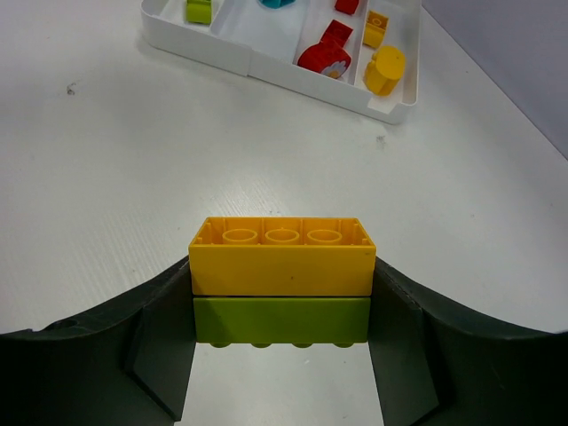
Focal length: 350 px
point <379, 54> distance from lens = 45.0 cm
point <360, 69> z-depth = 47.6 cm
distance from camera to point <357, 320> = 12.8 cm
shallower of point <216, 15> and point <153, 111> = point <153, 111>
Euclidean point <360, 69>–point <153, 111> = 27.9 cm
point <531, 173> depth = 46.6 cm
